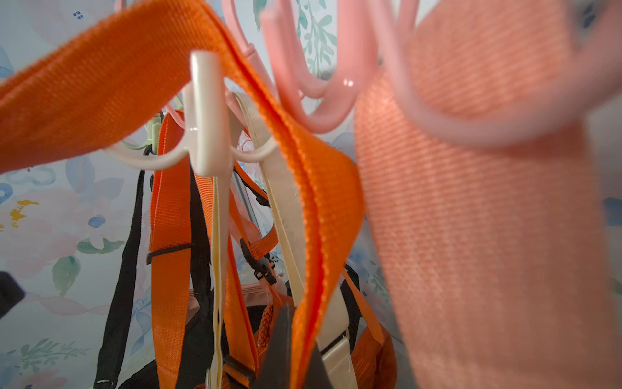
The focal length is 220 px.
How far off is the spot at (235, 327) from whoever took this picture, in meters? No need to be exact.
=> I'd estimate 0.21 m.
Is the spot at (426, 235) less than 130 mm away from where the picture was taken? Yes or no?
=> Yes.
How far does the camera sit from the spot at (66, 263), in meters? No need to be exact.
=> I'd say 0.50 m.
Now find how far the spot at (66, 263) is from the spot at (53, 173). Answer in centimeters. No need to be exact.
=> Just about 19 cm.
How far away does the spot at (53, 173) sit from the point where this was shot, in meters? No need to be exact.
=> I'd estimate 0.46 m.
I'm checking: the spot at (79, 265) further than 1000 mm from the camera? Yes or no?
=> No.
